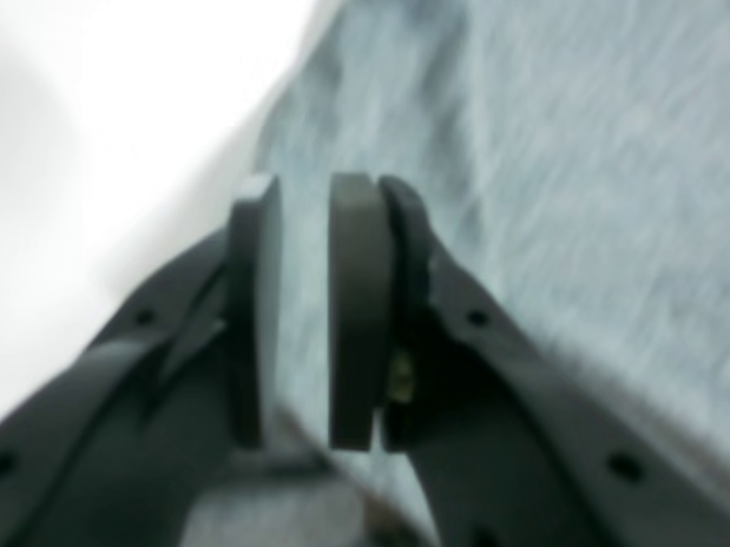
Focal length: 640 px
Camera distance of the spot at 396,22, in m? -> 0.205
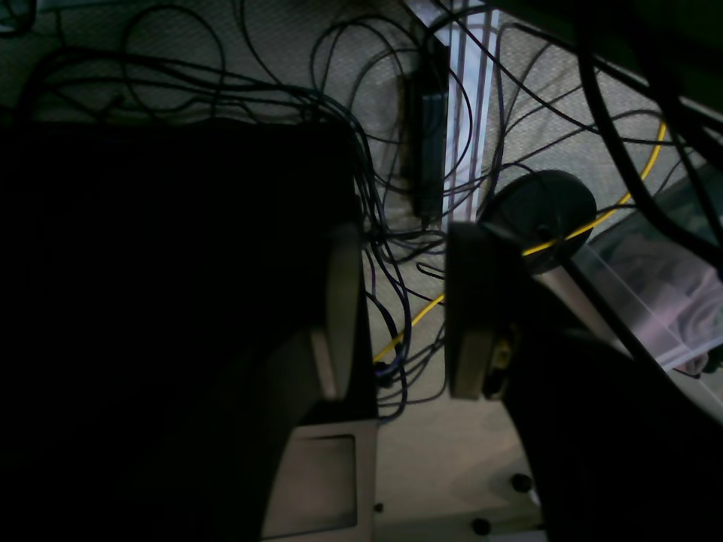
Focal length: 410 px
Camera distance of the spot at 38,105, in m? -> 0.588
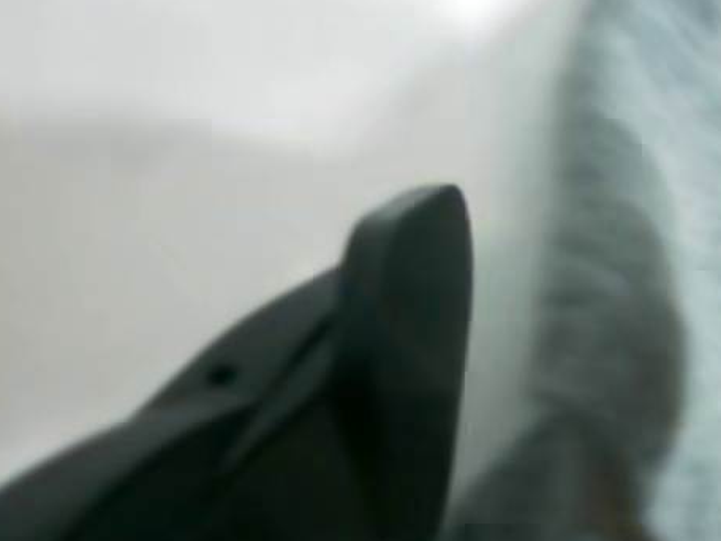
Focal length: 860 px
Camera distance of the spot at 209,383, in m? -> 0.086
